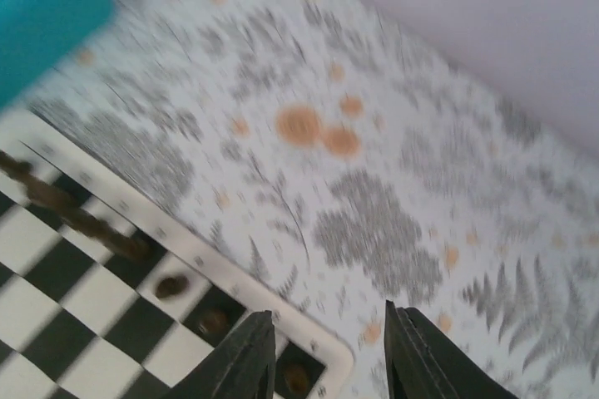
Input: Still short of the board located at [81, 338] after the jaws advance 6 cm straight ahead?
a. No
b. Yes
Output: b
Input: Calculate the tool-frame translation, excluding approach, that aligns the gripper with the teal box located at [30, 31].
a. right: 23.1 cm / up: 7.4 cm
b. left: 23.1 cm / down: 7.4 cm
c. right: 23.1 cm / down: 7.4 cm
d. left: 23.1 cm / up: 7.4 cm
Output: d
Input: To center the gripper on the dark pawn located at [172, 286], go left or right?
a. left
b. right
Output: a
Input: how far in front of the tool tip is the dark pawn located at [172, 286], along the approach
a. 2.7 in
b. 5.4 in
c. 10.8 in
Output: b
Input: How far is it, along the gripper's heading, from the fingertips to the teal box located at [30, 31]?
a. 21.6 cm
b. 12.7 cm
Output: a
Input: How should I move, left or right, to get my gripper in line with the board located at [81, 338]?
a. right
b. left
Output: b
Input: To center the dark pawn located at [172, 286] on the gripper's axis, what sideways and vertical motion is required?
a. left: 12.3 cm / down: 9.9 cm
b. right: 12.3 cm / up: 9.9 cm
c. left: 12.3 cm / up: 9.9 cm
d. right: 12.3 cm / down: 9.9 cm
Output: a
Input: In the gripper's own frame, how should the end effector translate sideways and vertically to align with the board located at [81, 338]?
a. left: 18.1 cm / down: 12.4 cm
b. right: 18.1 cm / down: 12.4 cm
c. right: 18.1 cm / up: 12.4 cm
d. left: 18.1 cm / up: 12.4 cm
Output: a
